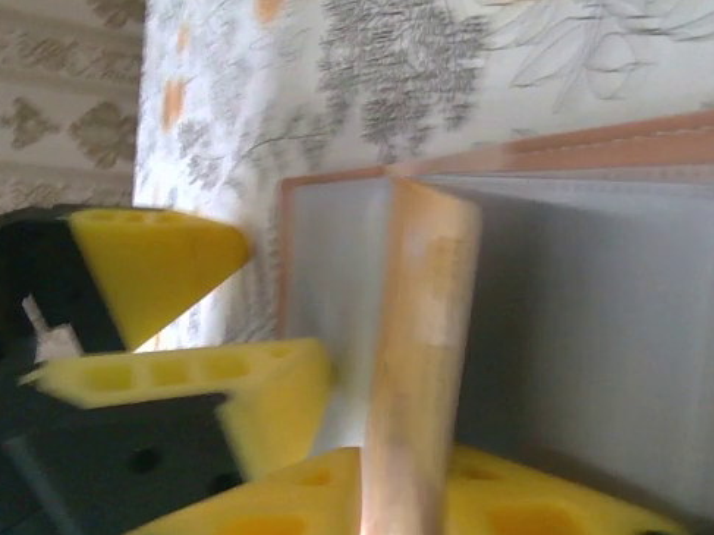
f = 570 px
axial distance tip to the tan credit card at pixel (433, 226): 1.5 centimetres
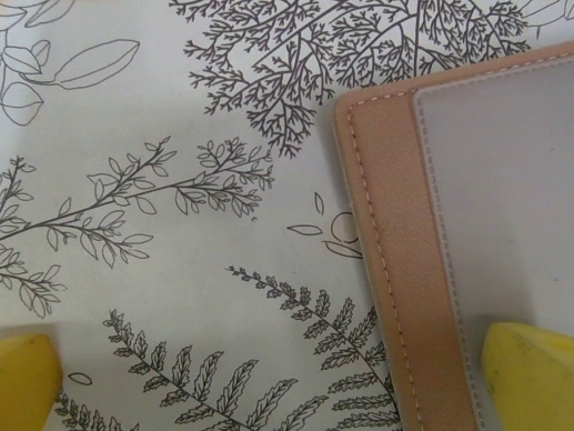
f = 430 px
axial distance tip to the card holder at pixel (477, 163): 2.5 centimetres
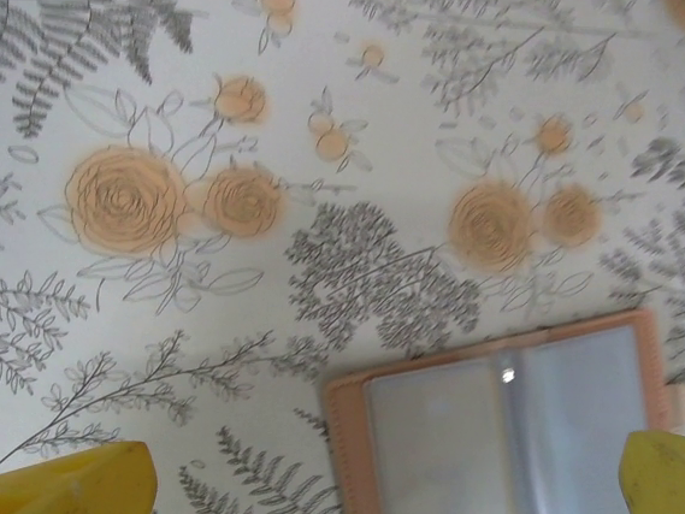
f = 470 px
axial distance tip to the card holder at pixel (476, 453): 8.2 centimetres
